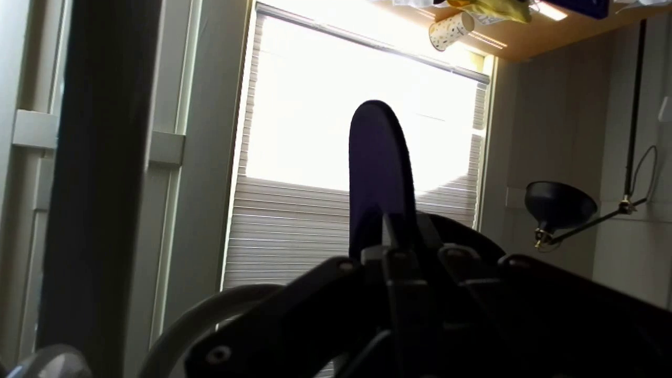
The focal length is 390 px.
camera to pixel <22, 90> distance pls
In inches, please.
Roughly 29.5 in.

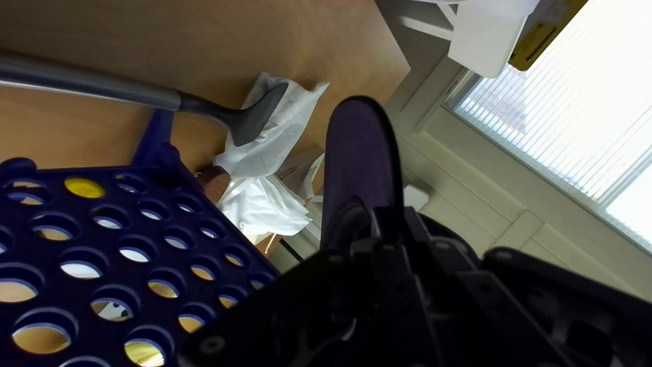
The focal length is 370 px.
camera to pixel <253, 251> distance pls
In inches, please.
Roughly 12.0 in.

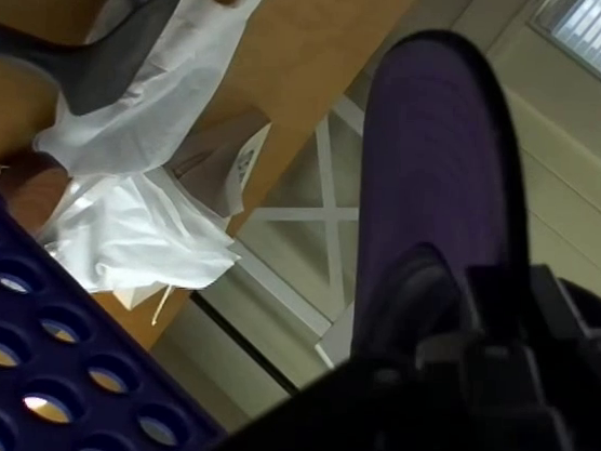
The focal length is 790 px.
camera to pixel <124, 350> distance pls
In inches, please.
Roughly 14.0 in.

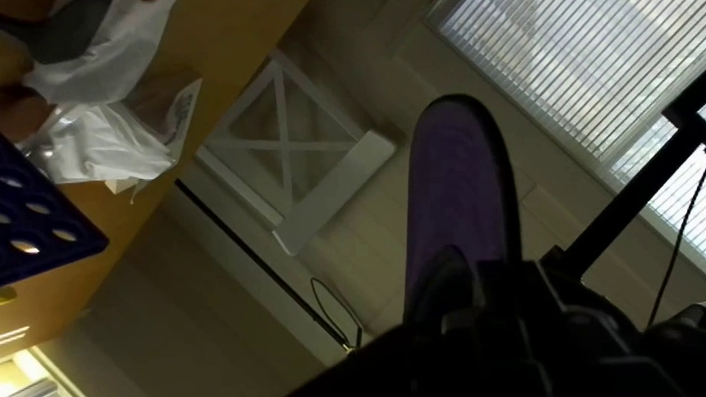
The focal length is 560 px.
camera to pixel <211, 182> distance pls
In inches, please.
Roughly 72.9 in.

